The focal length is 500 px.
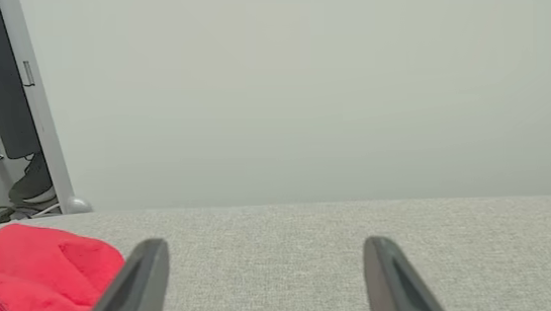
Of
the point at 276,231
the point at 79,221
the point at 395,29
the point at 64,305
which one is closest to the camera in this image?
the point at 64,305

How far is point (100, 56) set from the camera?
0.659m

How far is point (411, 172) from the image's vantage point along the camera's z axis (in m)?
0.717

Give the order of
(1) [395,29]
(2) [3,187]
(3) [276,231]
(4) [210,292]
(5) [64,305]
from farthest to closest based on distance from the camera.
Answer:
(2) [3,187] > (1) [395,29] > (3) [276,231] > (4) [210,292] > (5) [64,305]

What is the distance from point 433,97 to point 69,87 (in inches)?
19.29

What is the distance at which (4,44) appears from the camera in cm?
108.8

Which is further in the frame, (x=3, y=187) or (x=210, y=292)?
(x=3, y=187)

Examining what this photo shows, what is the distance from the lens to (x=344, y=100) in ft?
2.218

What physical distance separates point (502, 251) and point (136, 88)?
497 mm

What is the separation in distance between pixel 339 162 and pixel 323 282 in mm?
377

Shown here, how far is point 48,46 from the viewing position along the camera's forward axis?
2.151 feet

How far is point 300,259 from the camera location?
0.378 meters

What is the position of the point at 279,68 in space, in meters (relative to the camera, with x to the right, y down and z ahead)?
(0.004, -0.111, 0.659)

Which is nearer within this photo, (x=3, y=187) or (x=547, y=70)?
(x=547, y=70)

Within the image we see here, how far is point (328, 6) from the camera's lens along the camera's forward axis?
626 mm

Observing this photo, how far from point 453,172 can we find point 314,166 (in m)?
0.195

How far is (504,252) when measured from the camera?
37.8 cm

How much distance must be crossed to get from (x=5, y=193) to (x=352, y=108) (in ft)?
3.549

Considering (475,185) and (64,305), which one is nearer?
(64,305)

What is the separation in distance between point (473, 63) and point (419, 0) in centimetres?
10.8

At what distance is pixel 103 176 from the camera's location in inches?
29.05

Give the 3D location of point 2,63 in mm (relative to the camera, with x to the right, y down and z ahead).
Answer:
(-618, -210, 1106)

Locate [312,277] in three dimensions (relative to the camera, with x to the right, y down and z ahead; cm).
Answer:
(2.7, 8.9, 35.5)
